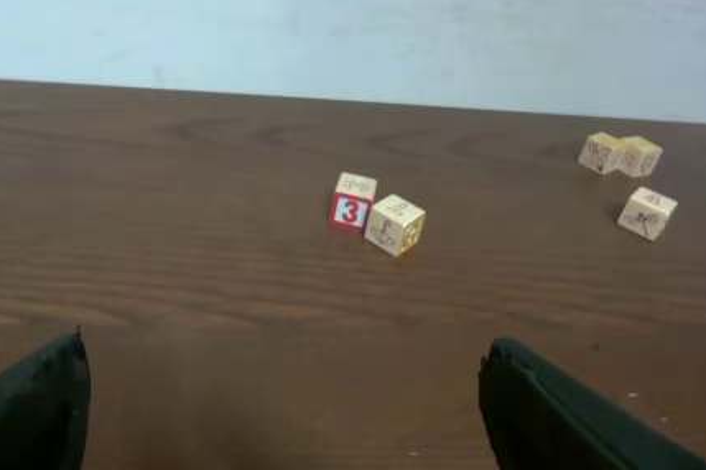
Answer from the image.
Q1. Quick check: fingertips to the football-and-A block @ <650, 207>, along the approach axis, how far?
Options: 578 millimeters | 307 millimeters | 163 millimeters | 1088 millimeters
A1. 307 millimeters

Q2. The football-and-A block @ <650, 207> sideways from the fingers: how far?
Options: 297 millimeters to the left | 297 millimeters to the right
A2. 297 millimeters to the right

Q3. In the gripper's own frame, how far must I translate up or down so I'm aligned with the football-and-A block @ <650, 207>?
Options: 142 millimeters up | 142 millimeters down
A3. 142 millimeters down

